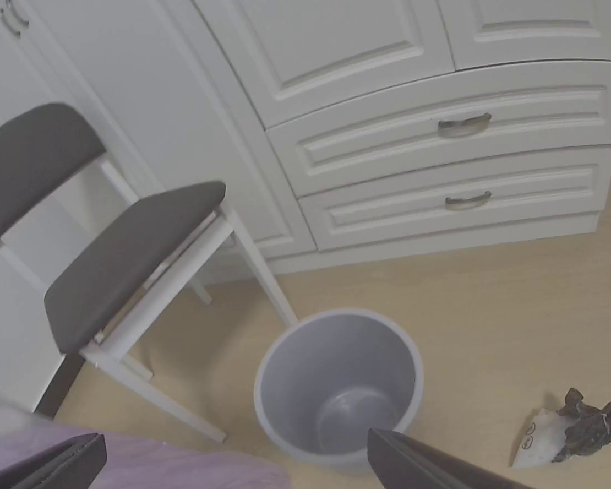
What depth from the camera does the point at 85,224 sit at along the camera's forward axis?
844 millimetres

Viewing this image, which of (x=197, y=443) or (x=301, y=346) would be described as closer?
(x=301, y=346)

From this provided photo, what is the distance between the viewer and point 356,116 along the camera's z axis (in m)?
0.575

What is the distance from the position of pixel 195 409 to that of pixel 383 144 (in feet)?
2.513

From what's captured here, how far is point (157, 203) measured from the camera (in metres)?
0.539

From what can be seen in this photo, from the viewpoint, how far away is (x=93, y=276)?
38.9 cm

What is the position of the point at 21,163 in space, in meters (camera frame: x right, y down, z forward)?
(-0.608, -0.218, 0.430)

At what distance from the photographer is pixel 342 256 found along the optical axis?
2.755 feet

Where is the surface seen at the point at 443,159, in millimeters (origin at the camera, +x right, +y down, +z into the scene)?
(300, -183, 607)

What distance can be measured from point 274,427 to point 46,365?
105.0cm

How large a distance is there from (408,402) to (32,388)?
122.4cm

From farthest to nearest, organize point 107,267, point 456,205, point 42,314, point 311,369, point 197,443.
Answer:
point 42,314 > point 456,205 > point 197,443 > point 311,369 > point 107,267

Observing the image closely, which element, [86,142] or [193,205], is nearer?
[193,205]

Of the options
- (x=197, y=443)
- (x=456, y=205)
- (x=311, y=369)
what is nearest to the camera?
(x=311, y=369)

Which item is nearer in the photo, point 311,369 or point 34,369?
point 311,369

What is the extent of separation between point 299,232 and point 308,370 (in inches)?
16.18

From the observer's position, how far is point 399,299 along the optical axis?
0.706 m

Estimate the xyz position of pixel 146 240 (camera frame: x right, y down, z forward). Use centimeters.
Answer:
(-25.0, -1.3, 40.7)

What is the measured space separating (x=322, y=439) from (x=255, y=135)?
653 mm

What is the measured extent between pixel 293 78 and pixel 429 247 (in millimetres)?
532

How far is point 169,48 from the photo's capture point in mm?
495

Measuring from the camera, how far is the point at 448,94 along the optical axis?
0.520 meters

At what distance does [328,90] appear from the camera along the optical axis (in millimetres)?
551
